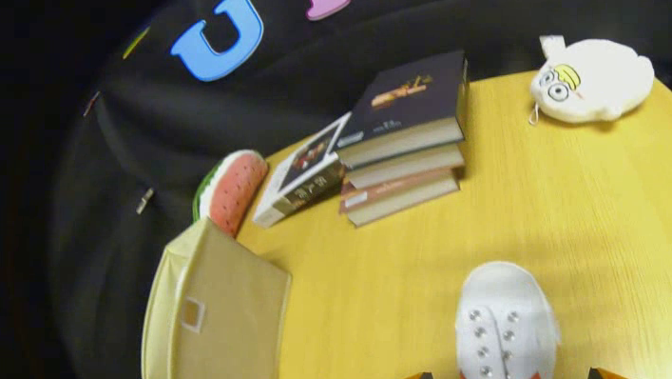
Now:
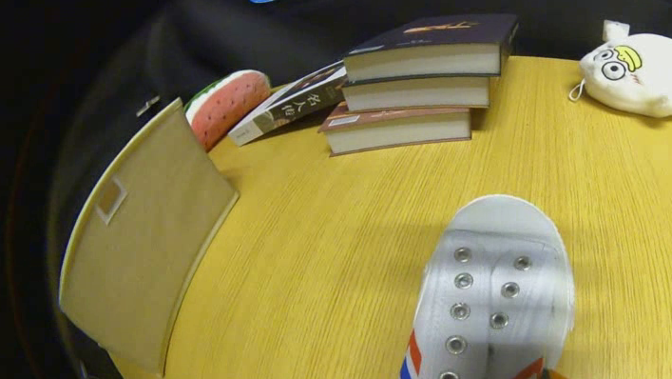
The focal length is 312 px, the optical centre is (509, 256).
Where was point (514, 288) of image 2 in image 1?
[513, 310]
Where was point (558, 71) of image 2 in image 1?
[515, 92]
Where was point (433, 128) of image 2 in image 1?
[429, 188]
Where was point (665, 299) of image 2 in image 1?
[630, 288]
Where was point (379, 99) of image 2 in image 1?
[377, 176]
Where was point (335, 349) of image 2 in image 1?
[414, 371]
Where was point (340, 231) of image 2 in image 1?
[389, 288]
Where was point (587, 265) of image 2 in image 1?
[564, 275]
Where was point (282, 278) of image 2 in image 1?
[358, 331]
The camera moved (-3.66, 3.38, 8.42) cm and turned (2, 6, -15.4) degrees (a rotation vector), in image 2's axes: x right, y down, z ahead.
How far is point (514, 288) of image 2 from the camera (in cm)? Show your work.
Match in image 1: (513, 310)
Lens distortion: too large to triangulate
Estimated depth ~ 14.3 cm
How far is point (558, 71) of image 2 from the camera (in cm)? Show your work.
Match in image 1: (515, 92)
Lens distortion: too large to triangulate
Estimated depth ~ 40.8 cm
